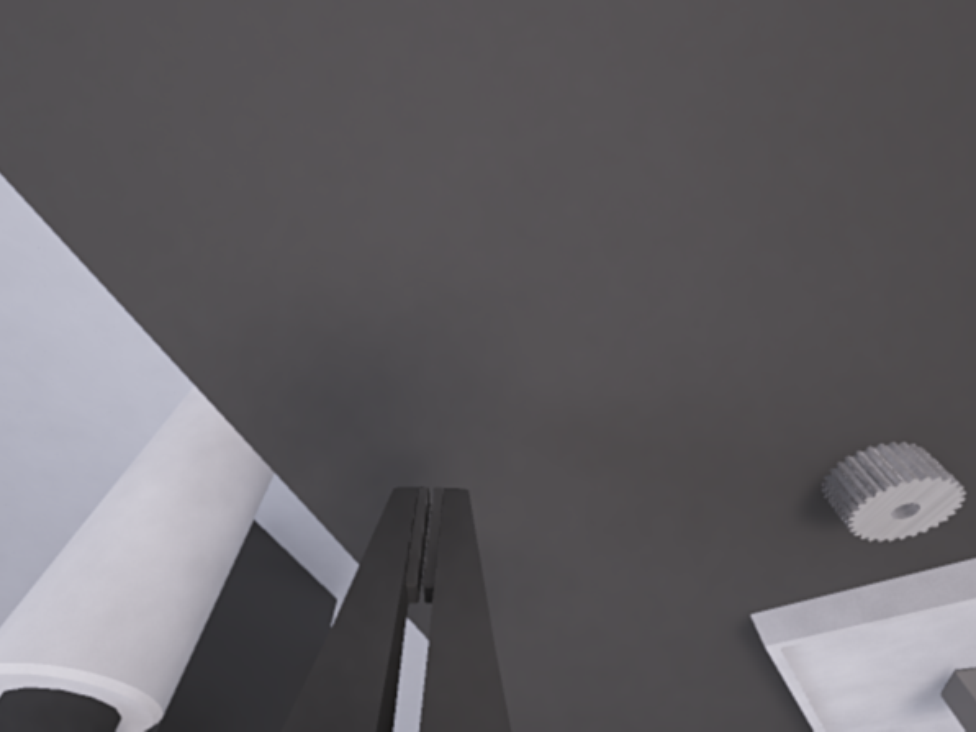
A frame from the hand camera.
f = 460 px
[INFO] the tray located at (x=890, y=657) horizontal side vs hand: right
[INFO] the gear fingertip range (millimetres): 141
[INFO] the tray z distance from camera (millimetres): 232
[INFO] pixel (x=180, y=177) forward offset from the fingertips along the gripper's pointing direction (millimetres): 38
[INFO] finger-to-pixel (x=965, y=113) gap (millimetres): 139
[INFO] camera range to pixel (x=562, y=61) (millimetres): 89
